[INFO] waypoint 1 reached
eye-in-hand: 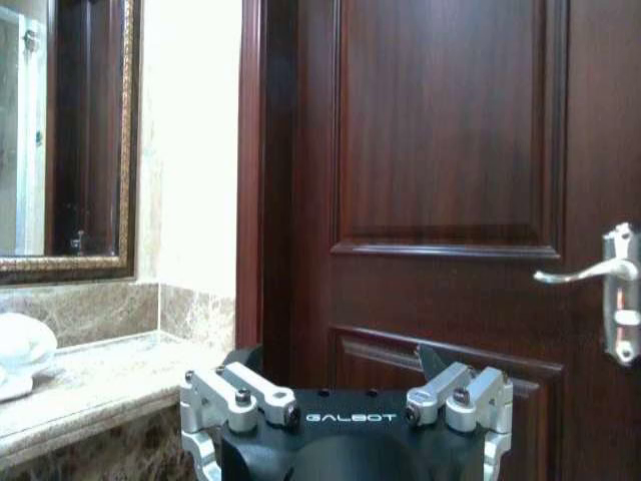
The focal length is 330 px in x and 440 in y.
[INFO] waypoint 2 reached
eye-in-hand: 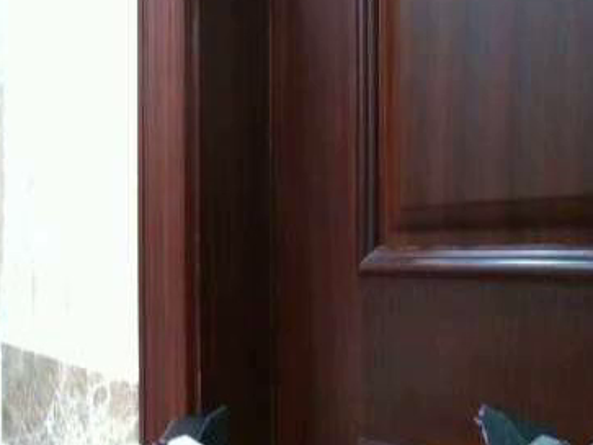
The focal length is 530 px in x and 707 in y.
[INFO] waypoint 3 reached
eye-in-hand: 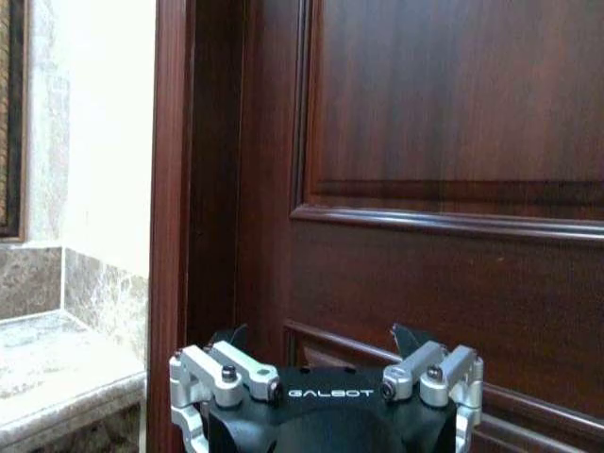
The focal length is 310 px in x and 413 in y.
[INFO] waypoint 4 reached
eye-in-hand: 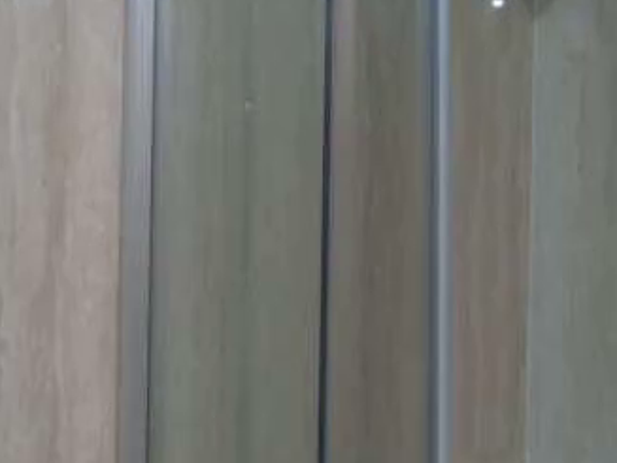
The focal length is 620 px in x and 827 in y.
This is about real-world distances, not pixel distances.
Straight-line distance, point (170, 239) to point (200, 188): 8.3 cm.
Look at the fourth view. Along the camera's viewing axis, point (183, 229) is 78.9 cm out.
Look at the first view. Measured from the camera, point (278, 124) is 79.6 cm away.
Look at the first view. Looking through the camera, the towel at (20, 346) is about 58.6 cm away.
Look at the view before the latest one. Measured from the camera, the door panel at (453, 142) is 36.3 cm away.
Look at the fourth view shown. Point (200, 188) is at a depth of 74.5 cm.
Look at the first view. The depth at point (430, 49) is 64.1 cm.
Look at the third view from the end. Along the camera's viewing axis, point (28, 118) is 79.9 cm out.
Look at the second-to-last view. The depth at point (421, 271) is 38.3 cm.
